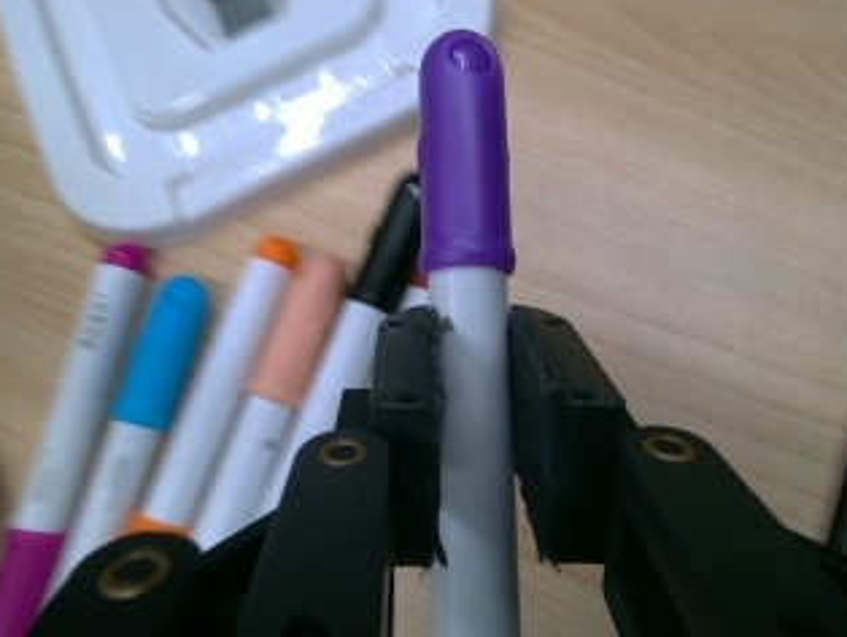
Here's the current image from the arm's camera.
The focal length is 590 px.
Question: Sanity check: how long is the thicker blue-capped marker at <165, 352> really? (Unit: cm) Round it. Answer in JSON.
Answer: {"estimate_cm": 5}

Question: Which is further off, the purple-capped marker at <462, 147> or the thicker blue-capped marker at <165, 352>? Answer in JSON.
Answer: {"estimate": "thicker blue-capped marker"}

